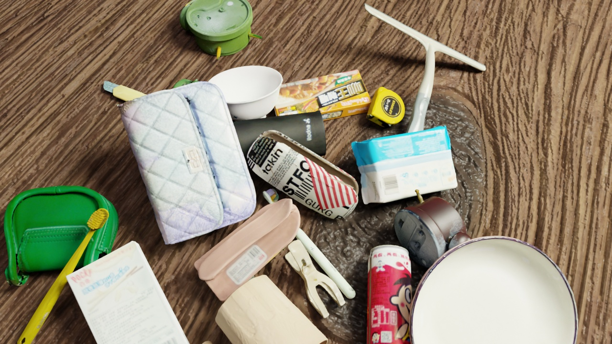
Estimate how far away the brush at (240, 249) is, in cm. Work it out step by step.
Edges: (206, 283), (297, 207)
True size across the view ≈ 14.8 cm
Apparent size = √((297 − 206)² + (283 − 207)²) = 119 px
Focal length ≈ 440 px
Depth = focal length × true size ÷ apparent size = 440 × 14.8 ÷ 119 = 54.7 cm
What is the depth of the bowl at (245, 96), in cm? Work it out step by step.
Edges: (208, 81), (282, 81)
True size across the view ≈ 11.5 cm
Apparent size = 282 − 208 = 74 px
Depth = focal length × true size ÷ apparent size = 440 × 11.5 ÷ 74 = 68.4 cm
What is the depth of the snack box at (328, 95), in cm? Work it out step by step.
Edges: (274, 107), (367, 90)
True size across the view ≈ 15.4 cm
Apparent size = √((367 − 274)² + (107 − 90)²) = 95 px
Depth = focal length × true size ÷ apparent size = 440 × 15.4 ÷ 95 = 71.3 cm
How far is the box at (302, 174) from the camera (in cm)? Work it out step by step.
Edges: (251, 145), (355, 206)
True size across the view ≈ 16.8 cm
Apparent size = √((355 − 251)² + (206 − 145)²) = 121 px
Depth = focal length × true size ÷ apparent size = 440 × 16.8 ÷ 121 = 61.1 cm
